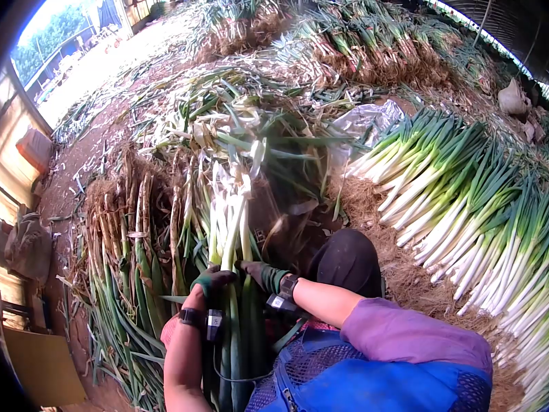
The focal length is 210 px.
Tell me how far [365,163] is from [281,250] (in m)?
0.58

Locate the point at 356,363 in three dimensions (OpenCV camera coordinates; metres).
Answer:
(0.099, 0.200, 0.197)

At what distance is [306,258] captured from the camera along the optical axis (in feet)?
2.59

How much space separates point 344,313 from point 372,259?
0.17m

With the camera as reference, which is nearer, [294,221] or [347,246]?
[347,246]

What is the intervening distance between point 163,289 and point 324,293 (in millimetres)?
517

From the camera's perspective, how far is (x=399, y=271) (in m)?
0.73

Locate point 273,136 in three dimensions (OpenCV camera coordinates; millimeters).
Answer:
(-8, -341, 1005)

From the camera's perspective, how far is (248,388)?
28.9 centimetres

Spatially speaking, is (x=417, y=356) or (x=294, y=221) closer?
(x=417, y=356)

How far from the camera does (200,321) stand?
358mm

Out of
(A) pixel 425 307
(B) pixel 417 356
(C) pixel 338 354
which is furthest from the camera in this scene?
(A) pixel 425 307

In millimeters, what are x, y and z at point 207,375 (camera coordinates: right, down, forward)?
(-147, 342, 311)

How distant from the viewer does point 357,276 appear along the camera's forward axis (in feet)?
1.42

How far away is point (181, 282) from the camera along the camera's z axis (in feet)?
2.04

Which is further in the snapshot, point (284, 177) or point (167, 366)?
point (284, 177)

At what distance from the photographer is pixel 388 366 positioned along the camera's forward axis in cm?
16.1

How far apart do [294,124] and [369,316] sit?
1.00 meters

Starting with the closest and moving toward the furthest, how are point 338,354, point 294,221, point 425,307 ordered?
point 338,354
point 425,307
point 294,221

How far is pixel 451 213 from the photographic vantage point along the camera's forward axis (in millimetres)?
673

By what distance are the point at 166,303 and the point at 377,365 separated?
25.21 inches

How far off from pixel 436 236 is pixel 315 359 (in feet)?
2.41

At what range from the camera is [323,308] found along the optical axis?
0.39m
